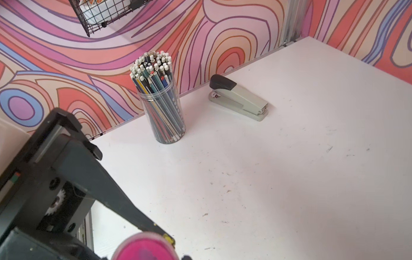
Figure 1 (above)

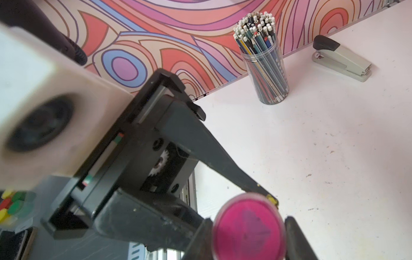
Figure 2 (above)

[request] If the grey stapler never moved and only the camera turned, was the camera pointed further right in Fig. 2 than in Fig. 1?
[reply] no
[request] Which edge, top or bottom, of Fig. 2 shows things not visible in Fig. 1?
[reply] bottom
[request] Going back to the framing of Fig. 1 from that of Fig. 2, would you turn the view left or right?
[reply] right
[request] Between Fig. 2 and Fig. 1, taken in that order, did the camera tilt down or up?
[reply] up
